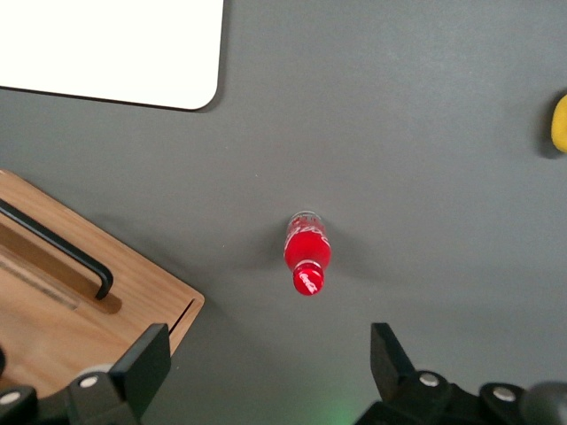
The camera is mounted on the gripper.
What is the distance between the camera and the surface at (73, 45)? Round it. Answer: The depth is 43 centimeters.
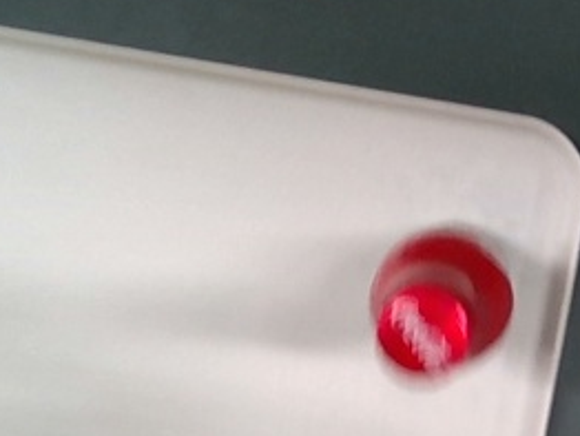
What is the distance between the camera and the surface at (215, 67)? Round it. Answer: The depth is 43 centimeters.
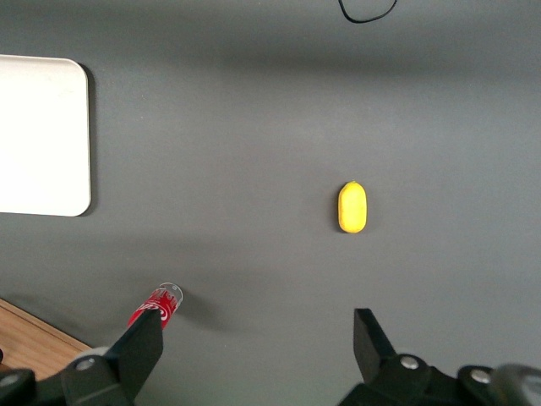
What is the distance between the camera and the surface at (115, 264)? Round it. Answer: The depth is 60 centimeters.
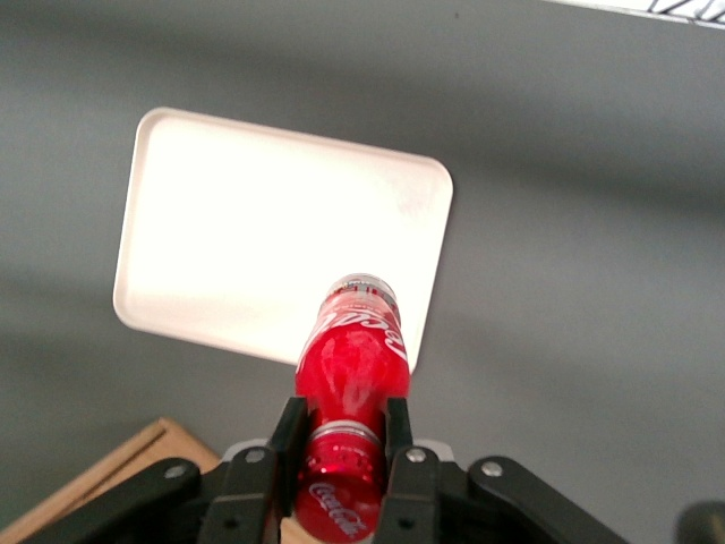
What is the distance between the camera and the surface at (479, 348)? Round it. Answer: The depth is 52 centimeters.
